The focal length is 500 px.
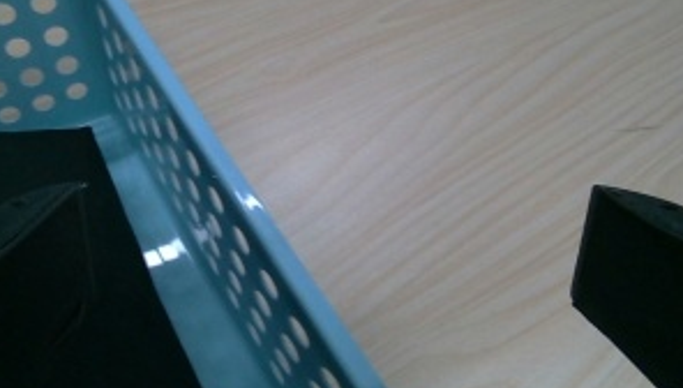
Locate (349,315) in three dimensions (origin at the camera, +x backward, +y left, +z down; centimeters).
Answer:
(-20.8, -0.3, 4.9)

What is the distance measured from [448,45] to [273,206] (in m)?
0.154

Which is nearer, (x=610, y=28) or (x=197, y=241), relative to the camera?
(x=197, y=241)

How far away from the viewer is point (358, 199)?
0.778 feet

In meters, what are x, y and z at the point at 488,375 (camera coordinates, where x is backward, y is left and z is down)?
(-0.207, -0.057, 0.071)

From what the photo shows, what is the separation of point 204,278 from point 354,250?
0.216 feet

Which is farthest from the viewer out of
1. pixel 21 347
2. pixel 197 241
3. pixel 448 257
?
pixel 448 257

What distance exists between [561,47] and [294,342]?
0.266 metres

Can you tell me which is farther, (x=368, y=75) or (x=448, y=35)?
(x=448, y=35)

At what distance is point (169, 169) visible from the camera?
0.183 metres

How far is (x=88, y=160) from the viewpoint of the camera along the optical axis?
18.2cm

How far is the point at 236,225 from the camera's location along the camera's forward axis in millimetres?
141

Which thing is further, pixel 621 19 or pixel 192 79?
pixel 621 19

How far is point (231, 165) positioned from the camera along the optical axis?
0.139 metres

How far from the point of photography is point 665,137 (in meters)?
0.294

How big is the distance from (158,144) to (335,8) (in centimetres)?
16.9

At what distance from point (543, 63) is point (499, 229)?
0.406ft

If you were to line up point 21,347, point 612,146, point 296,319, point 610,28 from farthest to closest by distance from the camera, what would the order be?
point 610,28 > point 612,146 > point 296,319 > point 21,347

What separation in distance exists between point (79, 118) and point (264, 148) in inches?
3.53

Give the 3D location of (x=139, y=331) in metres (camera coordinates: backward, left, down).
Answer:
(-0.164, 0.068, 0.046)

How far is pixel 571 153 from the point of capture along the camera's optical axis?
27.5cm

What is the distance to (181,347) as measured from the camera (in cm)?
16.8

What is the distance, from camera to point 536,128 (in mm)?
281
